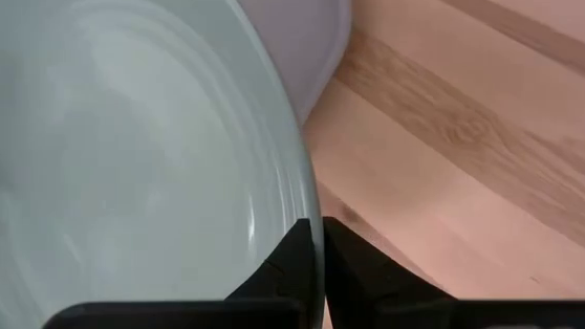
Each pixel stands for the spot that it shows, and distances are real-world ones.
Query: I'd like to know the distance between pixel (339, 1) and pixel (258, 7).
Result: 9.7 centimeters
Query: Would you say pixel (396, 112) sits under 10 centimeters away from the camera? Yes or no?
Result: no
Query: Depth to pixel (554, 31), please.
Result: 22.3 centimeters
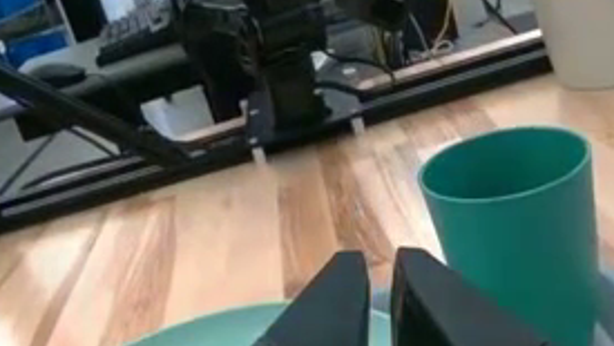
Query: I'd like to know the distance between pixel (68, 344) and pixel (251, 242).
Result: 15.8 centimeters
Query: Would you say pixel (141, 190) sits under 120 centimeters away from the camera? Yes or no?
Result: yes
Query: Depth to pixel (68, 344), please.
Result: 51.7 centimeters
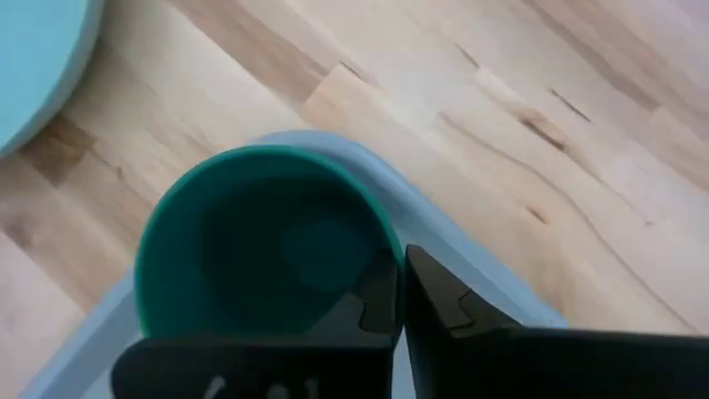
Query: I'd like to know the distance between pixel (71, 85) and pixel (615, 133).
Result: 29.9 centimeters
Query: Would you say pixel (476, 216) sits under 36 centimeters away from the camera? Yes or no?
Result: yes
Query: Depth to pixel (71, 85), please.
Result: 19.7 centimeters
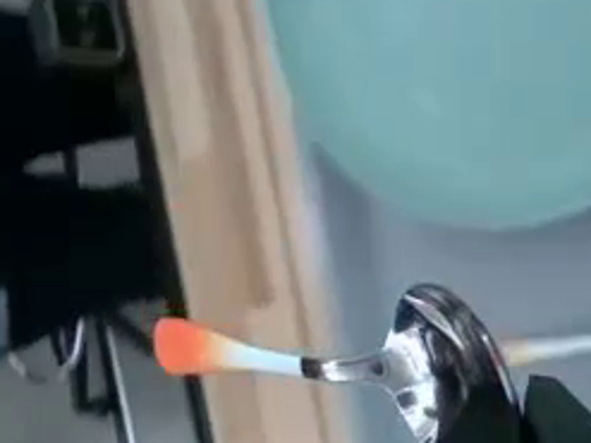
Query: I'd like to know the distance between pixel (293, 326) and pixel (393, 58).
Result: 16.4 centimeters
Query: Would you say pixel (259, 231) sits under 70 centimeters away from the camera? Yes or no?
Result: yes
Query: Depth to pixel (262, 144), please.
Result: 46.8 centimeters
